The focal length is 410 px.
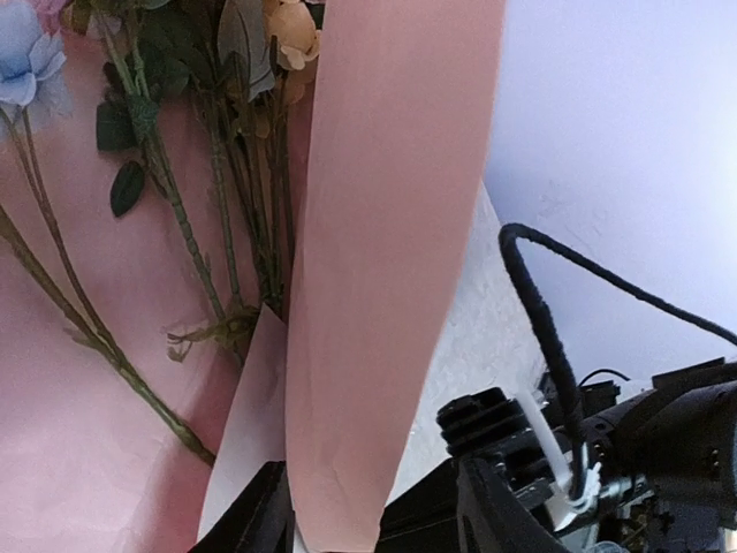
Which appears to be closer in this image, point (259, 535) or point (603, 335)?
point (259, 535)

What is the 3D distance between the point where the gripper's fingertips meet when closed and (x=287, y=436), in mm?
145

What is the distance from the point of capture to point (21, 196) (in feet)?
0.466

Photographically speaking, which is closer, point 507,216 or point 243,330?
point 243,330

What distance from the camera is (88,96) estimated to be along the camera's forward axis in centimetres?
17.9

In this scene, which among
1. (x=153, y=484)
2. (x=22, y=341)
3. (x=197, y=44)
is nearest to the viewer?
(x=22, y=341)

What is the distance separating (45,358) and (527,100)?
0.744 m

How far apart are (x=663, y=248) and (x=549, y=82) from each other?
0.355 meters

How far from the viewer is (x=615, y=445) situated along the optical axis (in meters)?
0.157

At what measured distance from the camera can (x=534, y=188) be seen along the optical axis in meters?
0.685

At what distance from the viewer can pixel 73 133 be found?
0.556 feet

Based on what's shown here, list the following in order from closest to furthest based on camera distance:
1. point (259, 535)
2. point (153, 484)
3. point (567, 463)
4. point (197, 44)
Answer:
1. point (259, 535)
2. point (567, 463)
3. point (153, 484)
4. point (197, 44)

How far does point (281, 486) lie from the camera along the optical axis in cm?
8.5

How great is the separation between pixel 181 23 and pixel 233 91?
0.192 ft

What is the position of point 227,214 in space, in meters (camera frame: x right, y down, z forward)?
(-0.088, -0.039, 0.239)

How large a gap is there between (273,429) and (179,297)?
3.70 inches

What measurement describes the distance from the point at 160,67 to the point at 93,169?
7.4 centimetres

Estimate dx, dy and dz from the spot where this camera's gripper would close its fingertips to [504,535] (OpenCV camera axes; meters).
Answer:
(0.023, -0.005, -0.034)

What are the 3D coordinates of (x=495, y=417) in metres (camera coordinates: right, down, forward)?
(0.036, 0.040, 0.107)

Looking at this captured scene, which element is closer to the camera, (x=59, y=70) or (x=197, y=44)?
(x=59, y=70)

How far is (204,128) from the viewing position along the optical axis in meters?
0.234

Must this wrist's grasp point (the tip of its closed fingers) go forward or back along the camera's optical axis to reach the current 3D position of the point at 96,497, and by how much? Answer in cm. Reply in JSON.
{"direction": "forward", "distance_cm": 4.2}

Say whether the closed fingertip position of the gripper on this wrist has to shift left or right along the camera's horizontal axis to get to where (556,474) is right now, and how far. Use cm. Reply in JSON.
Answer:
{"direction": "right", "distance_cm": 5.1}

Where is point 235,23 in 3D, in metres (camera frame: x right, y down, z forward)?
(-0.082, -0.155, 0.207)

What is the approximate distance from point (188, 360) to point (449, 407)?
146 mm

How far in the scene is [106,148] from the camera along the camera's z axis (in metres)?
0.185

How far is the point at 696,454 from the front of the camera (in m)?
0.115
